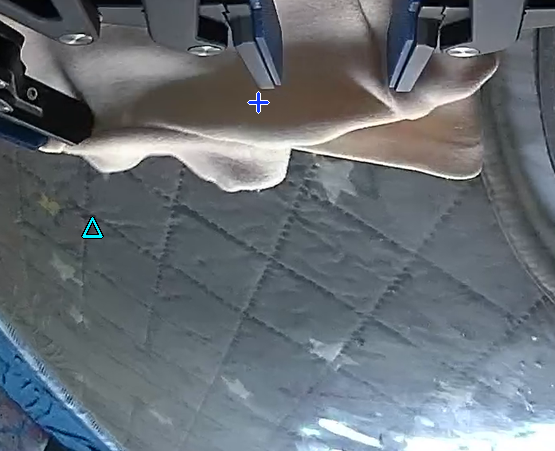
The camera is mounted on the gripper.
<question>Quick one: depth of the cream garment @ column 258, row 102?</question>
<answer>191 millimetres, roughly.</answer>
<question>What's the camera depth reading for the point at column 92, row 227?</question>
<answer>Maybe 345 millimetres.</answer>
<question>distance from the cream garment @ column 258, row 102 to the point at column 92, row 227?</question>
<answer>It comes to 191 millimetres.</answer>
